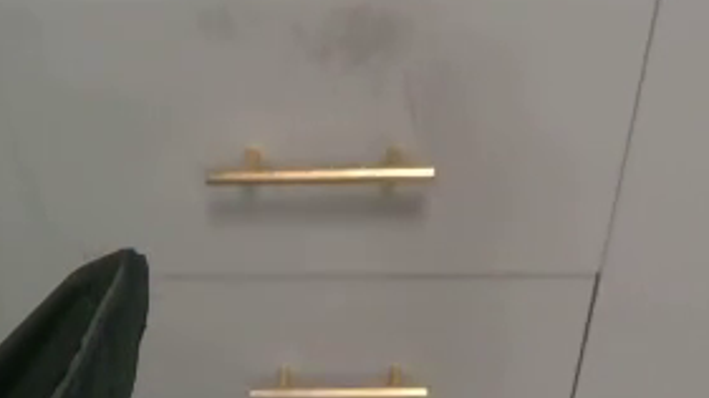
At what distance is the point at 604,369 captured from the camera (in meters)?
0.70

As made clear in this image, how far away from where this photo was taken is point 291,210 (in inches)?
23.37

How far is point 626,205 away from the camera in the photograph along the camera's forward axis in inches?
23.03

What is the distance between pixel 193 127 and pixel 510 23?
0.21 m

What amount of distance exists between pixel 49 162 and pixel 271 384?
26.8 cm

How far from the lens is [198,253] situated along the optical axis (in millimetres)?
622

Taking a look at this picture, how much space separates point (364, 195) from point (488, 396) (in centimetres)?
25.6

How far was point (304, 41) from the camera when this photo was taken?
1.677 feet

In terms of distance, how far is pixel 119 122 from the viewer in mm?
552

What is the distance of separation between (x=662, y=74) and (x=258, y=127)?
0.26 meters

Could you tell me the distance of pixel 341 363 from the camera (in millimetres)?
697

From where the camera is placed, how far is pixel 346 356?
0.69 m

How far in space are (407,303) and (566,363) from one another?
0.16 meters

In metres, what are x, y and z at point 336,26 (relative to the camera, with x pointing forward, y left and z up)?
(0.505, 0.009, 0.101)

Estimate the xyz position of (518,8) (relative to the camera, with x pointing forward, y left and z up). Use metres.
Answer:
(0.495, -0.098, 0.111)

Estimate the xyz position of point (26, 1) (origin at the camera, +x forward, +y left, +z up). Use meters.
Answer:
(0.502, 0.188, 0.113)

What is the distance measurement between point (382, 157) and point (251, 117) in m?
0.09

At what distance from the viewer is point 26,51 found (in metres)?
0.52
